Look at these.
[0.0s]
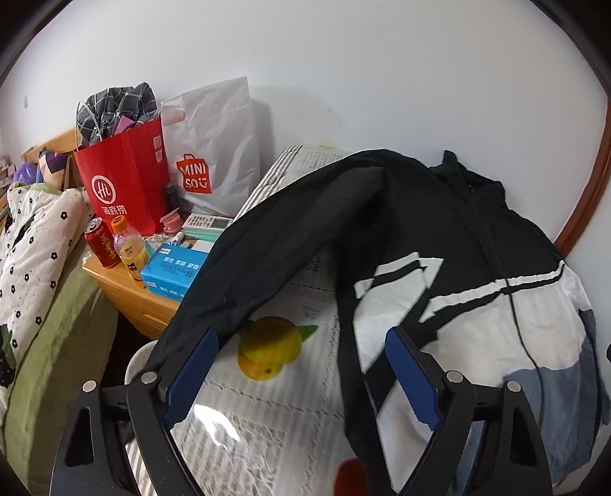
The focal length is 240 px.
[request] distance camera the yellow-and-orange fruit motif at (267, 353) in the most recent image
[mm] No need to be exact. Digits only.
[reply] 188
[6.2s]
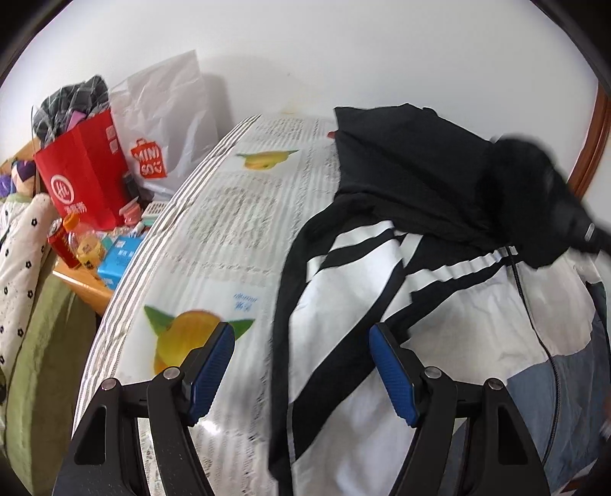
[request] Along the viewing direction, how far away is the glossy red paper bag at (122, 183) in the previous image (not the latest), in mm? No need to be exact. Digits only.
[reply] 377
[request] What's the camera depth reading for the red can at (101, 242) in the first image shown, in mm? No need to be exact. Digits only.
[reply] 371
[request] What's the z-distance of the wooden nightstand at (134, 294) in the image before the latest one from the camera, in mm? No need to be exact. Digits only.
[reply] 397
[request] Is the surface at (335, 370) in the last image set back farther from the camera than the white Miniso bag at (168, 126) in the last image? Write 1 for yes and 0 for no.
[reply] 0
